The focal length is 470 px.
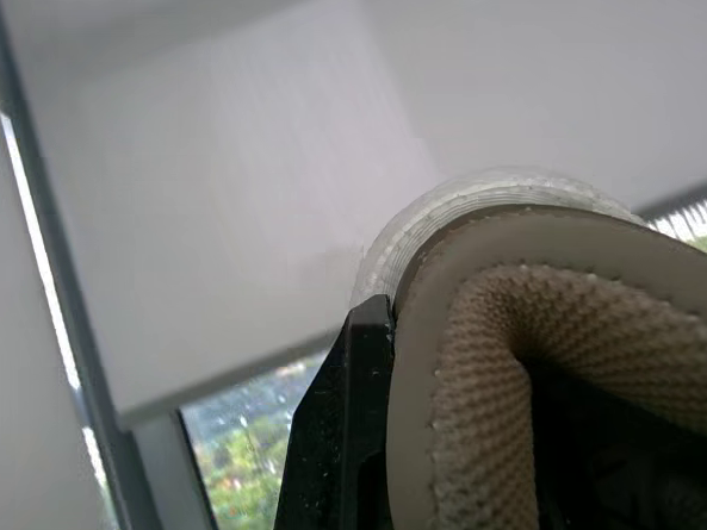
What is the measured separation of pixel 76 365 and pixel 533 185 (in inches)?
28.58

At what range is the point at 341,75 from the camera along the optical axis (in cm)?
75.8

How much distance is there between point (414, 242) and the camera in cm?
9.1

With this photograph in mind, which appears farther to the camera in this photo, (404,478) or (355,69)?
(355,69)

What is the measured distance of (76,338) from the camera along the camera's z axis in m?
0.672

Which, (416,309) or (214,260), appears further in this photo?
(214,260)

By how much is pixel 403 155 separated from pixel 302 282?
25.3 centimetres

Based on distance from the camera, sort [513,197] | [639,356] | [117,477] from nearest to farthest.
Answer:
[639,356]
[513,197]
[117,477]

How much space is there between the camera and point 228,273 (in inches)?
27.62

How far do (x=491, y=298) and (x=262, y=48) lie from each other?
31.84 inches

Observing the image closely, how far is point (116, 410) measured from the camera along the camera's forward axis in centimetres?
65.2

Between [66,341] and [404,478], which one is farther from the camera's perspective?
[66,341]

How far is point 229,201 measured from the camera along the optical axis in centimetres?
72.0

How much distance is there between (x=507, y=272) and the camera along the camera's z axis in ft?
0.193

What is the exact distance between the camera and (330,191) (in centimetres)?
73.1

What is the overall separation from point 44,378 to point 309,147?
1.631 ft

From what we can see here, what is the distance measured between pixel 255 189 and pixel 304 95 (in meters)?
0.173

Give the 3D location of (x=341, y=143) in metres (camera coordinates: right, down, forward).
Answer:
(-0.018, -0.189, 0.743)

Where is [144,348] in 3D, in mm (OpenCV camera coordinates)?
(-297, 120, 674)

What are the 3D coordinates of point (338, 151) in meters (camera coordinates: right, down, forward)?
(-0.023, -0.176, 0.741)

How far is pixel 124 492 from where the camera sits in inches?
24.55

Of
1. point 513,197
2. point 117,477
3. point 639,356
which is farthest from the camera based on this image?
point 117,477

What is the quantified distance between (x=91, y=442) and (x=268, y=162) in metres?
0.466
